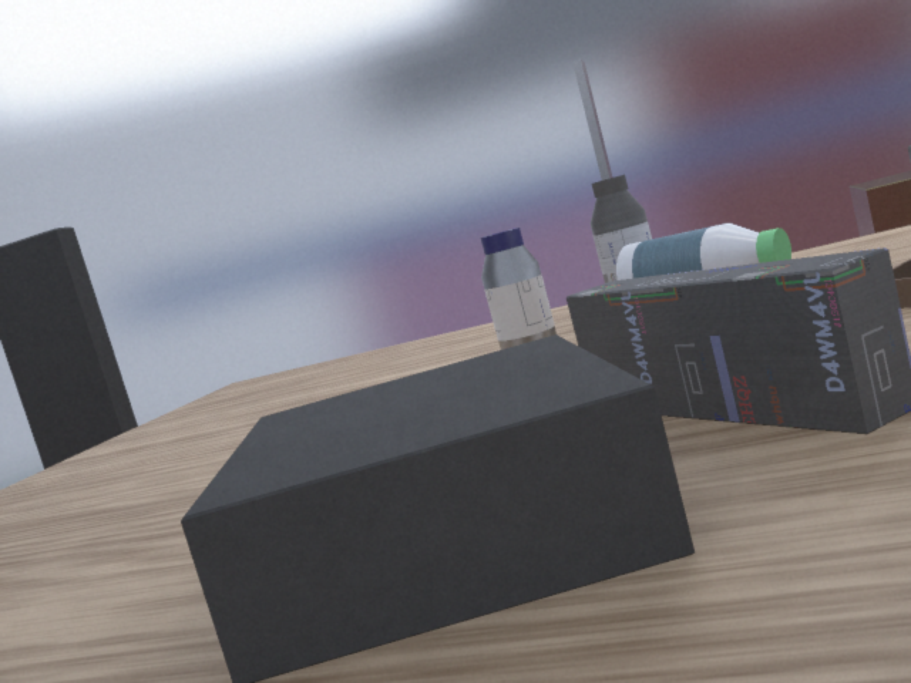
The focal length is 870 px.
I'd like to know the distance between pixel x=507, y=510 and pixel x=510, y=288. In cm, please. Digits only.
40
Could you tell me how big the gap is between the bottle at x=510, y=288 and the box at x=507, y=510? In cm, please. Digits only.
26
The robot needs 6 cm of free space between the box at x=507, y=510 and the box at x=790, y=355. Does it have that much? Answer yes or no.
No.
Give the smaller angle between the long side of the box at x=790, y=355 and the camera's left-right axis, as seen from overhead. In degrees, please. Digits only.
61
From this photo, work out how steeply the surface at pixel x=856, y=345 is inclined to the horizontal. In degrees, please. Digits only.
89
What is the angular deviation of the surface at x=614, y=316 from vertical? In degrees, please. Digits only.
0
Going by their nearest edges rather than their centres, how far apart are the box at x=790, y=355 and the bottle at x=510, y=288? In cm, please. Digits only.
20
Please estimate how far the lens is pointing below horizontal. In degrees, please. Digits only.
7
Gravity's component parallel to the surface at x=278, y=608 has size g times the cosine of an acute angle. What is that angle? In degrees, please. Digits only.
0
